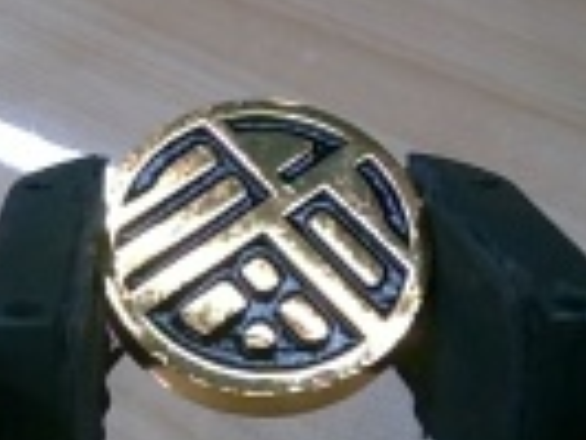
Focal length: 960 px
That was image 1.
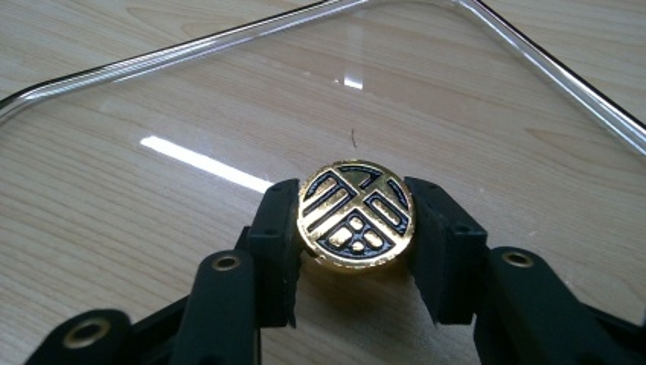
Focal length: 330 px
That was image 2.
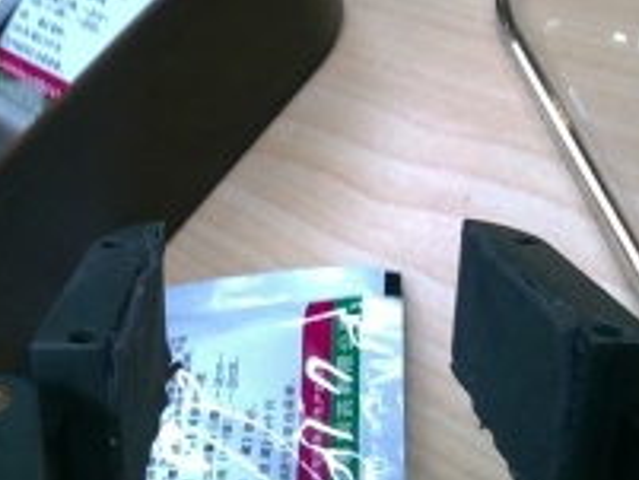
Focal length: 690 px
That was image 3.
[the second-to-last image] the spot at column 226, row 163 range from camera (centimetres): 13.3
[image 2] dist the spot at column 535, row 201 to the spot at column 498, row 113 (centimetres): 4.4
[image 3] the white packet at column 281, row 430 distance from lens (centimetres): 15.7
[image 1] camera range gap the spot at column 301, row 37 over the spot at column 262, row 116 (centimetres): 9.5
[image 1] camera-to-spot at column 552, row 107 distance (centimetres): 19.8
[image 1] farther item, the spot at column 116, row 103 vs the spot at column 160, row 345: spot at column 116, row 103
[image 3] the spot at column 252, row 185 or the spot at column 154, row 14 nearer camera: spot at column 154, row 14
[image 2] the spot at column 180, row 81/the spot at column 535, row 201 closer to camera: spot at column 535, row 201
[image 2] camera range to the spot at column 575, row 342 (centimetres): 4.7
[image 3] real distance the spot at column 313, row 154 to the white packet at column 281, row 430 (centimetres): 8.6
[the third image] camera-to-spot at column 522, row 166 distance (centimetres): 18.9
